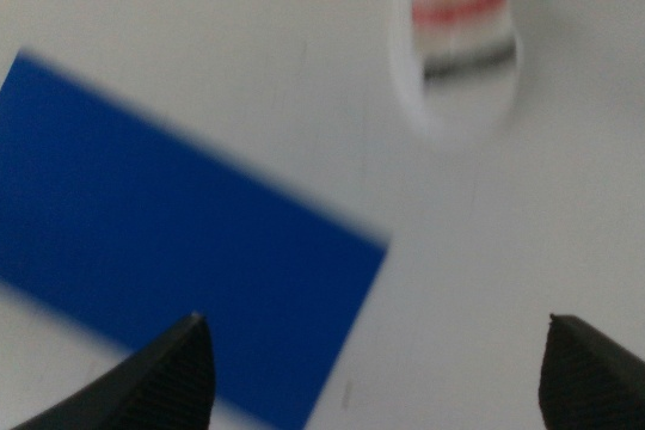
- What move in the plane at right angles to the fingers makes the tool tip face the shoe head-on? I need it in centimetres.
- Right: 3.8 cm and up: 6.0 cm
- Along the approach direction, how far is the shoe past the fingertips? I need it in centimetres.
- About 12.9 cm
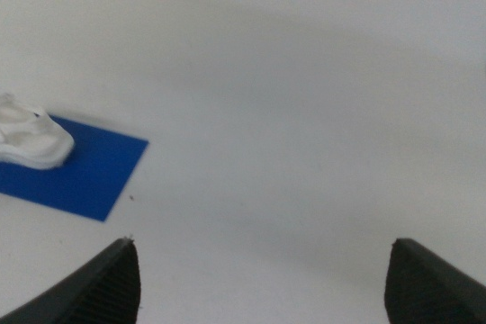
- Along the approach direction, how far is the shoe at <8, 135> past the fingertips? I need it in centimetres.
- About 24.4 cm
